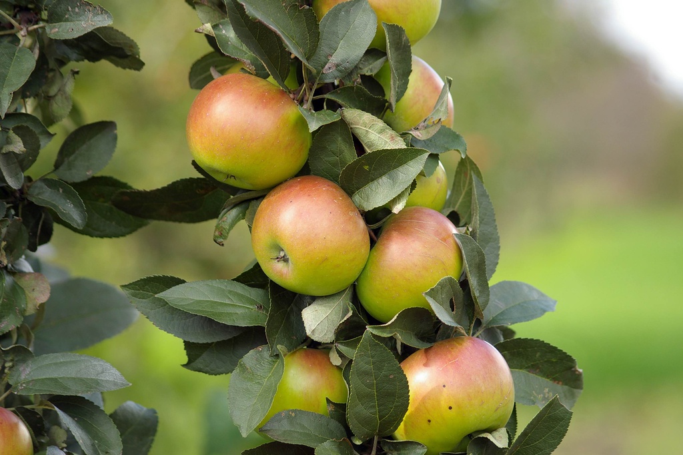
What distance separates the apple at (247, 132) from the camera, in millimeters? 527
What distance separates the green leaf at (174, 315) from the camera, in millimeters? 548
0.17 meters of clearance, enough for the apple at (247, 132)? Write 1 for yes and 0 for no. 1
